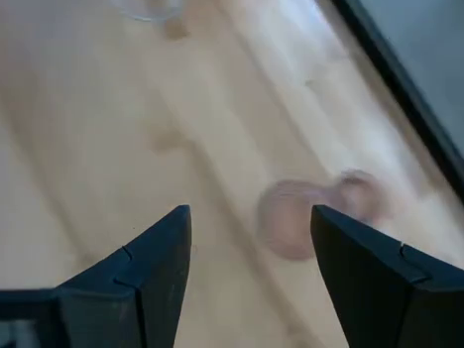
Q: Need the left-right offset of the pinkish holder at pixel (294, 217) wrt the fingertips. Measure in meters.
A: right by 0.047
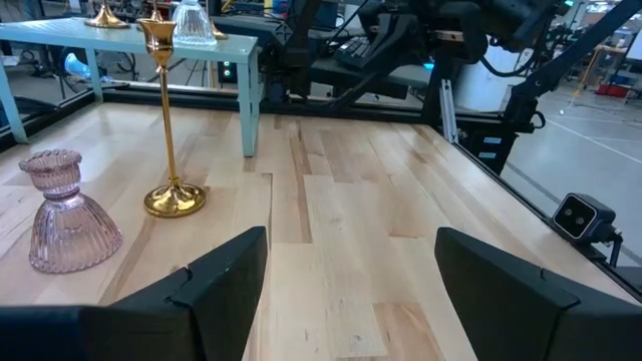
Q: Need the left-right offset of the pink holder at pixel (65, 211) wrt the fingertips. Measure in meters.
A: left by 0.226
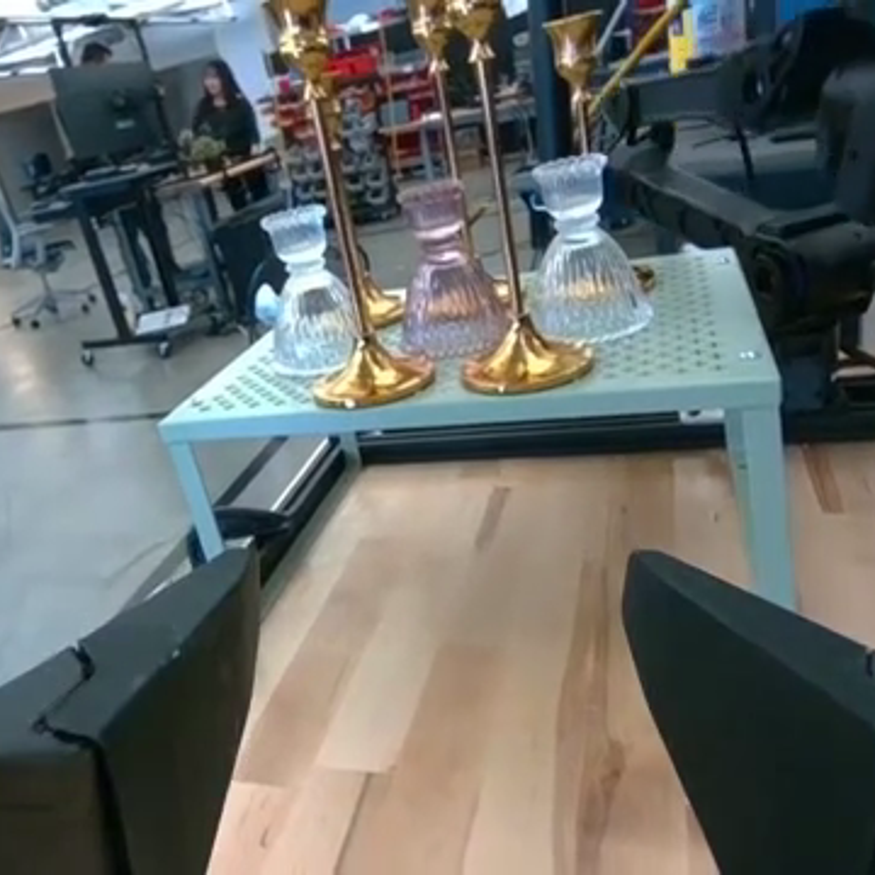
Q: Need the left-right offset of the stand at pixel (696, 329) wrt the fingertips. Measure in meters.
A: right by 0.156
